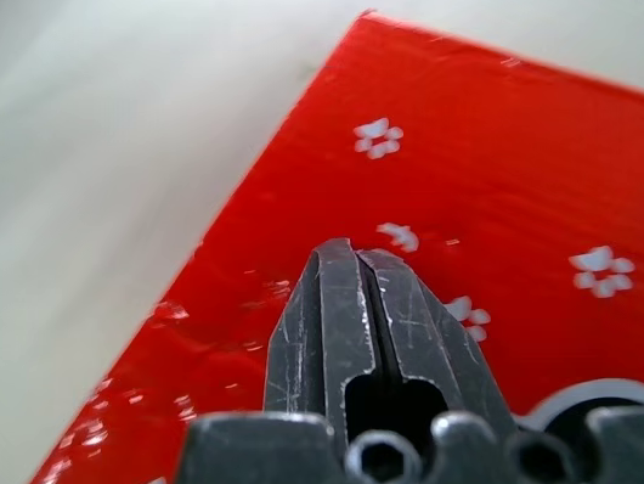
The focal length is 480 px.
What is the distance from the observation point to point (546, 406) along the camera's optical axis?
0.296 ft

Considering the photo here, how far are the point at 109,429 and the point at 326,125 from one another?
91 millimetres

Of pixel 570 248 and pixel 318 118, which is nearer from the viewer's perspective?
pixel 570 248

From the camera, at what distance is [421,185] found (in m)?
0.12

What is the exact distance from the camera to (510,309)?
0.10 meters

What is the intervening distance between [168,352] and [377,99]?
0.08m

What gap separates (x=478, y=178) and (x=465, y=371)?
63mm

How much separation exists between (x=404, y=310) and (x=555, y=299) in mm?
45

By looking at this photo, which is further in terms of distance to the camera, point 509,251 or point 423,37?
point 423,37

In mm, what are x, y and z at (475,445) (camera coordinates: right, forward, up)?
(18, 54, -23)

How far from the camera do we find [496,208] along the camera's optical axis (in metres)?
0.11

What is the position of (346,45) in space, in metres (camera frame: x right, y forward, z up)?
(0.007, 0.139, 0.057)

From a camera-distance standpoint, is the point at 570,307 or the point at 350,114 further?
the point at 350,114

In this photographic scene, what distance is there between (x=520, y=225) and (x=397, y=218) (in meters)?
0.03

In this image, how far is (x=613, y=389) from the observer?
0.09 meters

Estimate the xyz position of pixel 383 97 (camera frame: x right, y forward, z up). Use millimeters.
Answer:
(17, 129, 39)

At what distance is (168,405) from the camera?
0.355 feet

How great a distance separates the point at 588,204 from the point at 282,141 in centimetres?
7.6

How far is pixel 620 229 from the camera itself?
0.337ft

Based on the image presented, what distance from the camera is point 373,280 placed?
7.9cm

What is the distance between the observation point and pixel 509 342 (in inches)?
3.83
